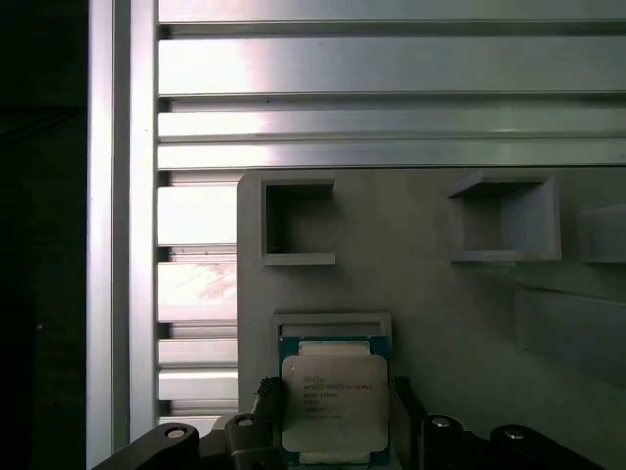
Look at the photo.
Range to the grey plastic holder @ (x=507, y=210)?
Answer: The depth is 19.0 cm.
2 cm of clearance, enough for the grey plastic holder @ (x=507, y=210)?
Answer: No.
